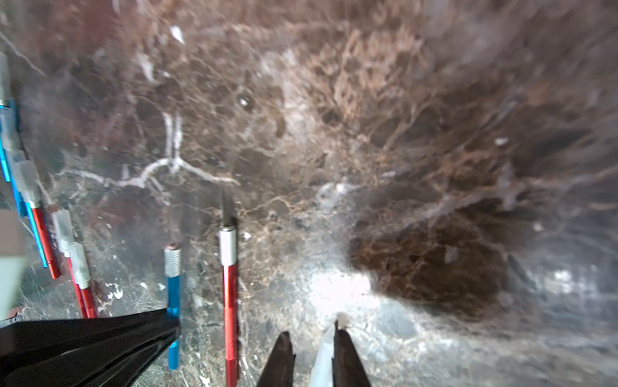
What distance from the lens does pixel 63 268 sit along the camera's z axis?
12.13 inches

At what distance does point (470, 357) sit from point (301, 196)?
0.09 m

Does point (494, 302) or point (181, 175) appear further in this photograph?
point (181, 175)

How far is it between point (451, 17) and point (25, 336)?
0.22 metres

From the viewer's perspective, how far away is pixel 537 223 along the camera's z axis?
74 millimetres

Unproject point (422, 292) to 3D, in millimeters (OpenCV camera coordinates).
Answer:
(43, 35, 96)

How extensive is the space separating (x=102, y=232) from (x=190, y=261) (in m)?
0.12

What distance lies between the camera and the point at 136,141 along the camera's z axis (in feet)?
0.53

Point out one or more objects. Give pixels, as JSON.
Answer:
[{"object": "clear cap", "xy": [321, 368]}]

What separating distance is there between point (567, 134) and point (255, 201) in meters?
0.11

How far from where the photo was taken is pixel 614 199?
0.213 ft

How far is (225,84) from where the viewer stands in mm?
116

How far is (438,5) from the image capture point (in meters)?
0.07

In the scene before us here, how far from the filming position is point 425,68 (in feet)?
0.26

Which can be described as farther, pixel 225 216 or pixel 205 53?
pixel 225 216

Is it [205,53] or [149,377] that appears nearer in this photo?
[205,53]

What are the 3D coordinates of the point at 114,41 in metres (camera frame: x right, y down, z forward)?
(-0.111, -0.081, 0.147)

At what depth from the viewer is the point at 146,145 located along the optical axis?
0.520ft
